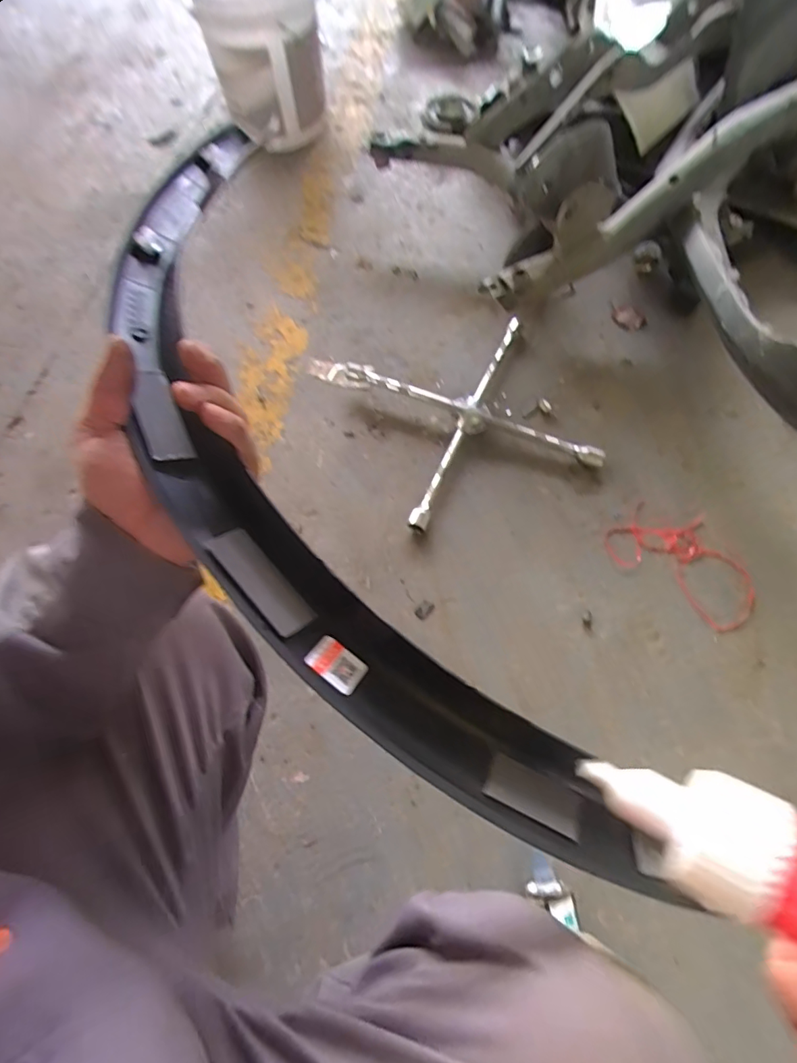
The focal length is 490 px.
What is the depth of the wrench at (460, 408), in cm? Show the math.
Edges: (309, 366), (605, 459)
True span across the line of sight ≈ 51.5 cm
Span in the image = √((605 - 309)² + (459 - 366)²) = 310 px
Depth = focal length · true span / span in the image = 490 · 51.5 / 310 = 81.4 cm
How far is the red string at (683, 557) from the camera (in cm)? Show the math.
Edges: (612, 527), (748, 619)
True span across the line of sight ≈ 24.2 cm
Span in the image = √((748 - 612)² + (619 - 527)²) = 164 px
Depth = focal length · true span / span in the image = 490 · 24.2 / 164 = 72.3 cm
